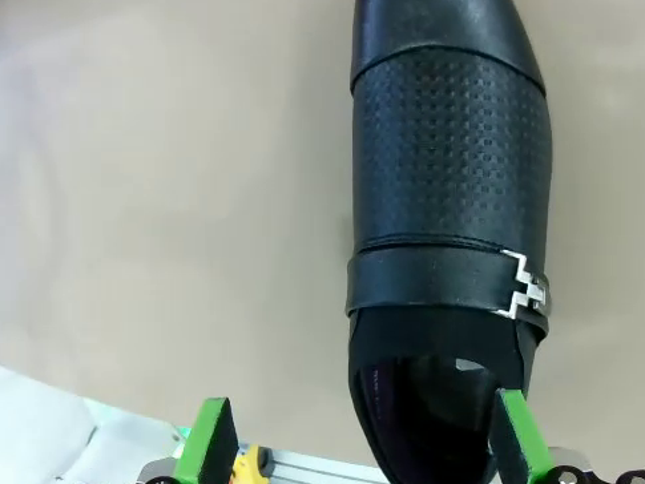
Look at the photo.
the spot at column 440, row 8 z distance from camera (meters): 0.170
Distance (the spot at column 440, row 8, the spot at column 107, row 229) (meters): 0.269
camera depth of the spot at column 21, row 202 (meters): 0.355
